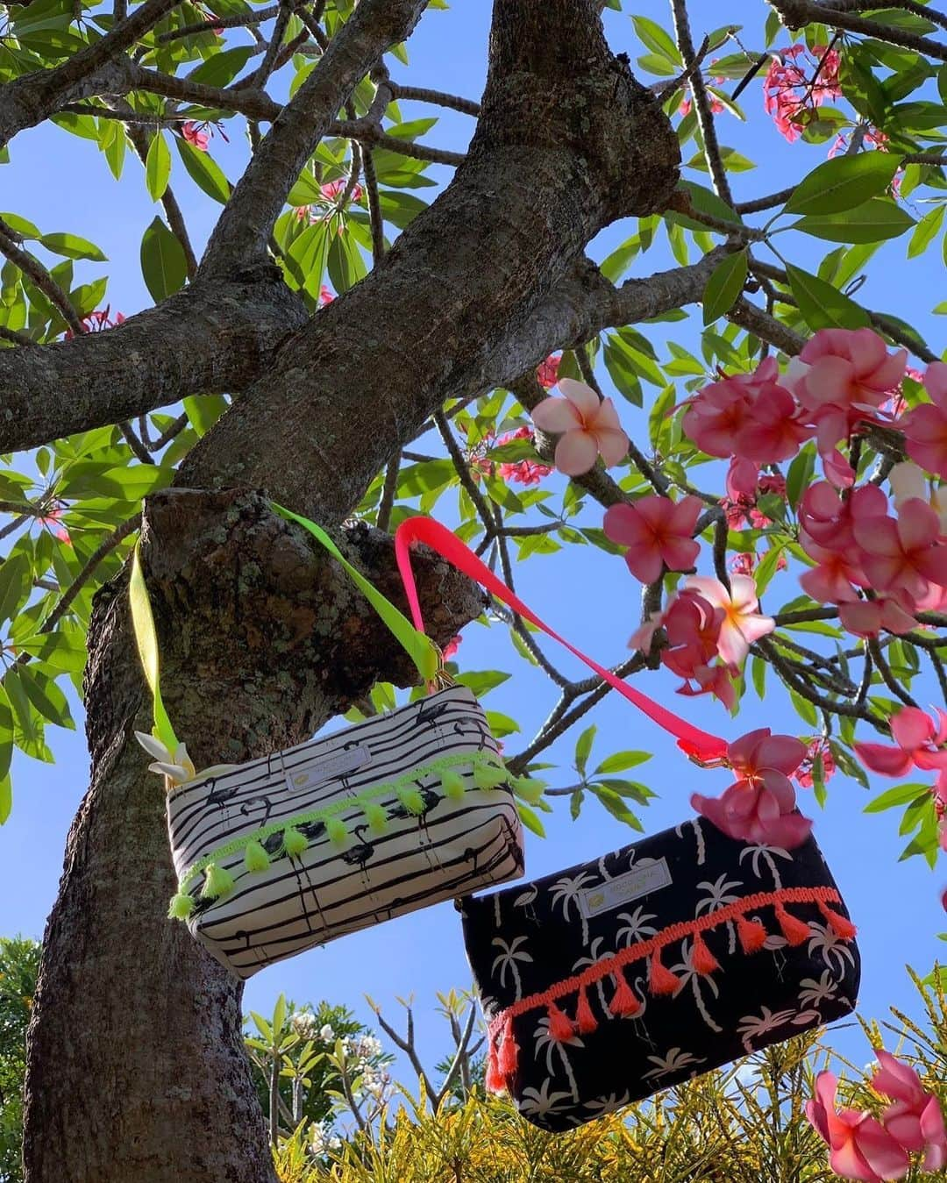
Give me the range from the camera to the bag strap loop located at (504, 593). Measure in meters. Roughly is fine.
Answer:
Roughly 1.04 m.
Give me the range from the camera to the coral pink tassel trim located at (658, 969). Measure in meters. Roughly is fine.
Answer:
Roughly 0.99 m.
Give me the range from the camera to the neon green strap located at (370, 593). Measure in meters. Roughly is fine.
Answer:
Roughly 1.01 m.
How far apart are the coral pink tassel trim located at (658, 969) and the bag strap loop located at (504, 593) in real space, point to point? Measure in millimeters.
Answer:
I get 242 mm.
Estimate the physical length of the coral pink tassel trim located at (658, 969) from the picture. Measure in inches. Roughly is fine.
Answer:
Approximately 9 in.
